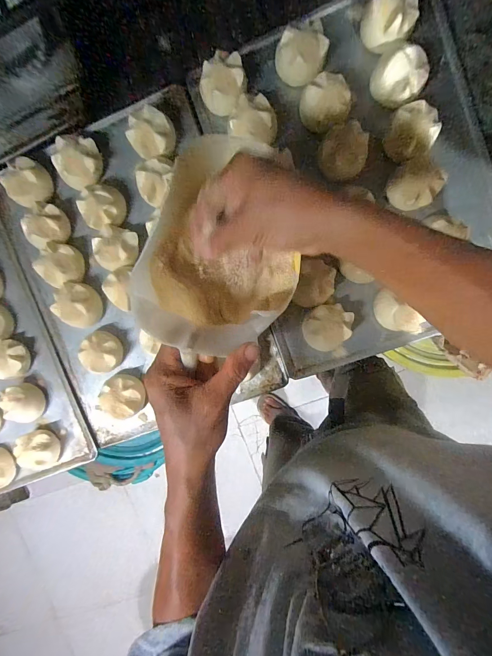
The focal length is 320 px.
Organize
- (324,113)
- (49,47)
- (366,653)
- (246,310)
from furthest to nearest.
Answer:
(49,47) → (324,113) → (246,310) → (366,653)

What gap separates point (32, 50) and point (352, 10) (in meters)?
0.429

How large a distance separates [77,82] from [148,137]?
6.39 inches

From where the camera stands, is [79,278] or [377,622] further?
[79,278]

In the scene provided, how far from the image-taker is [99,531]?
185.9cm

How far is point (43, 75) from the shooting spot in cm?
48.0

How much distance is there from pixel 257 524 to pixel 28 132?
63.8 centimetres

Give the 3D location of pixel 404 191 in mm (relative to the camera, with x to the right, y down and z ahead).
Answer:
(202, -171, 422)

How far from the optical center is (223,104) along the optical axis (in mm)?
436

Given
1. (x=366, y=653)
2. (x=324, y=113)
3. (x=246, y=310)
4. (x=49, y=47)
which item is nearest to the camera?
(x=366, y=653)

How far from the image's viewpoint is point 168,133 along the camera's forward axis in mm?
453

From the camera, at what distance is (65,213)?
502mm

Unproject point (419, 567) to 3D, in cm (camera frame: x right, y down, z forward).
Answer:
(10.5, 14.6, 18.2)

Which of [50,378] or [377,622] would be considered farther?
[50,378]

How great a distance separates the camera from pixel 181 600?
28.5cm

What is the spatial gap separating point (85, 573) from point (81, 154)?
223.9cm

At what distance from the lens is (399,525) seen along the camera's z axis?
0.716 ft

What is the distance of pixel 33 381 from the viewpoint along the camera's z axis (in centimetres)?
51.1

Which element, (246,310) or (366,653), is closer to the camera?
(366,653)

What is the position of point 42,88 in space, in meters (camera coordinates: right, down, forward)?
(-0.291, -0.339, 0.486)

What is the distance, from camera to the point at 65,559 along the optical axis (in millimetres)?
1704

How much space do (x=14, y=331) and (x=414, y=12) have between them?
2.263 ft

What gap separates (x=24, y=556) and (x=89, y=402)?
1779 millimetres
